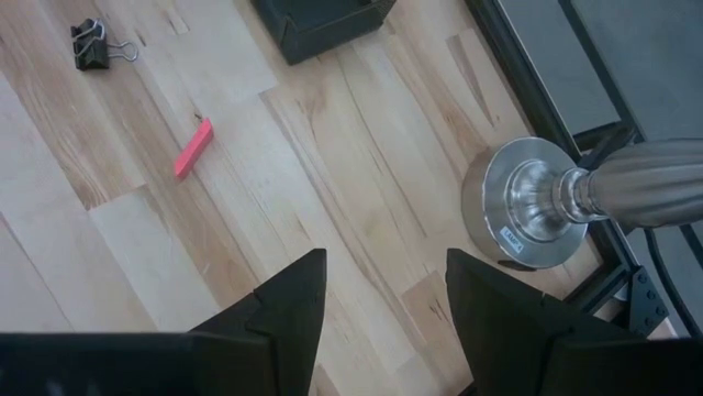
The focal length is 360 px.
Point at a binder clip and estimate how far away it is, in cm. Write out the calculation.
Location: (91, 47)
Opposite edges: (101, 21), (108, 67)
Size in pixels = sqrt((108 - 101)^2 + (67 - 21)^2) = 47 px
Real size ≈ 3.4 cm
Depth = focal length * real size / size in pixels = 360 * 3.4 / 47 = 26.0 cm
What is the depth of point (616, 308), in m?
0.374
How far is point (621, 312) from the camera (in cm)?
37.5
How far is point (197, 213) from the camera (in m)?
0.278
